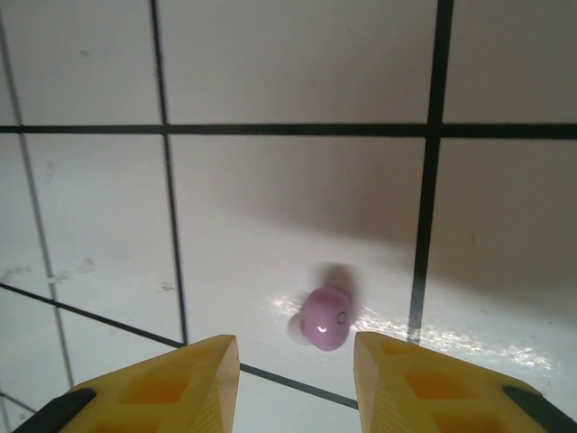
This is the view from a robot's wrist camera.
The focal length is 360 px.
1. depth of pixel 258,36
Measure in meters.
approx. 0.115 meters
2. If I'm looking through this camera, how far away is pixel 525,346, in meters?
approx. 0.102 meters
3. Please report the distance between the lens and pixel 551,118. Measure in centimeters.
approx. 8.7 centimeters
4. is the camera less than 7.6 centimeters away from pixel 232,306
no
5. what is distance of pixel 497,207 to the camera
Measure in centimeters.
approx. 9.7 centimeters
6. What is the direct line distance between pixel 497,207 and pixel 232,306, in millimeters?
approx. 103 millimeters
